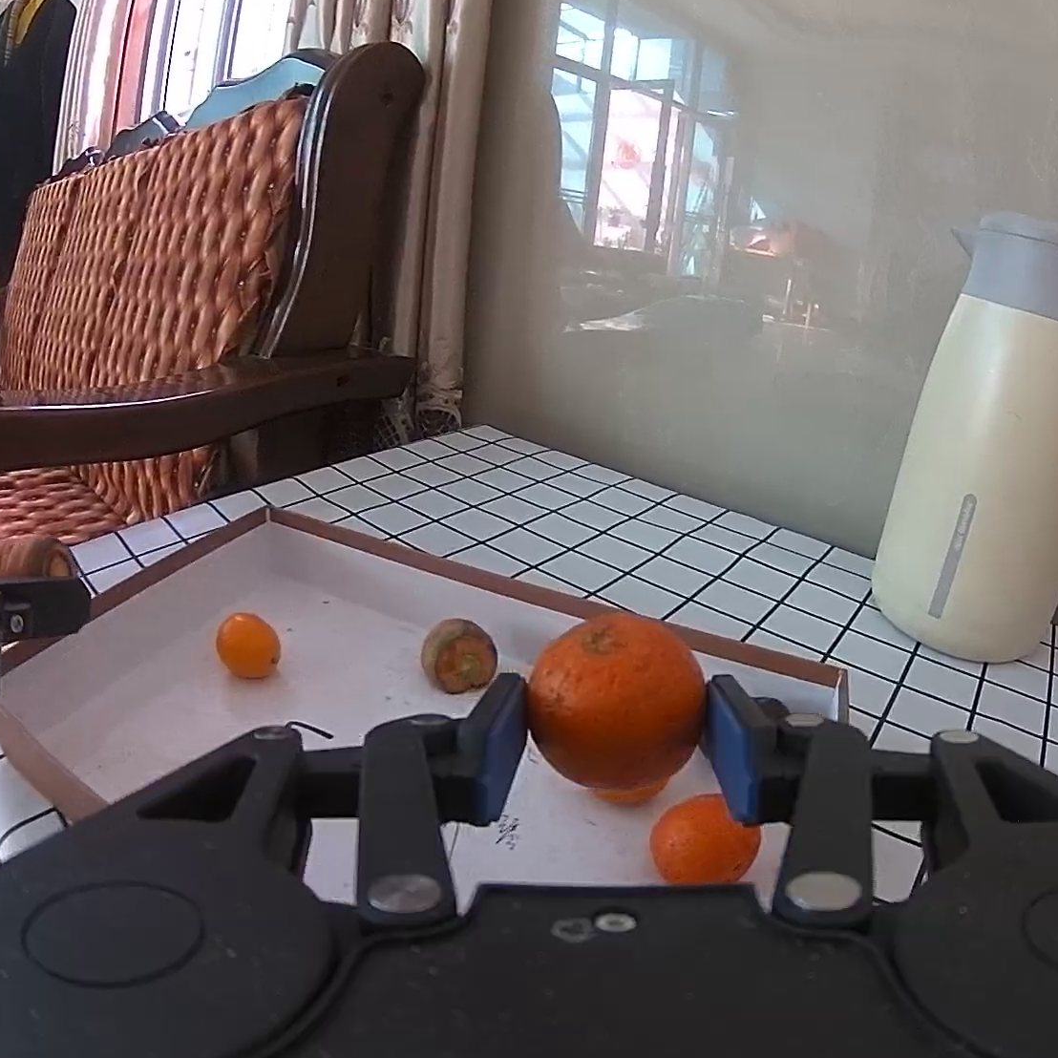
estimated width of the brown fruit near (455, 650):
0.036 m
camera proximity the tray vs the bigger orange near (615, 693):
the bigger orange
